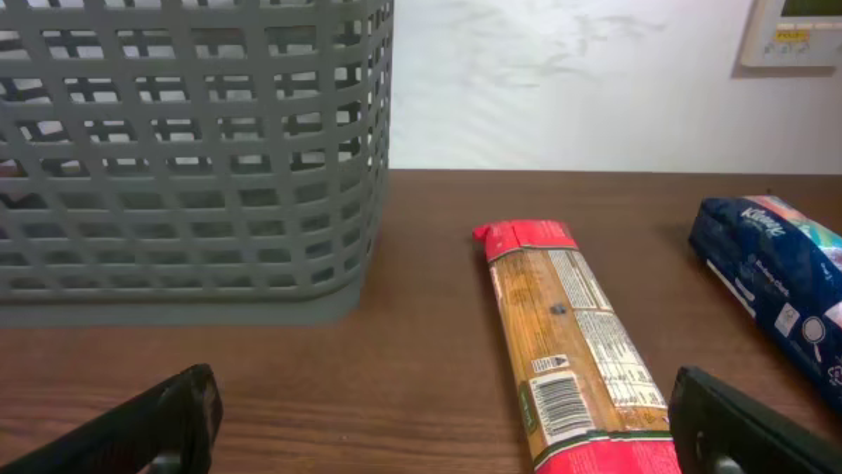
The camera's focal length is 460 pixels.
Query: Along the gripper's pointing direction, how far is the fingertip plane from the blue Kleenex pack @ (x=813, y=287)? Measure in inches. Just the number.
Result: 7.7
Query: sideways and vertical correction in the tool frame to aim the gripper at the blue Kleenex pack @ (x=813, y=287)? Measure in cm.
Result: right 25.3; down 10.0
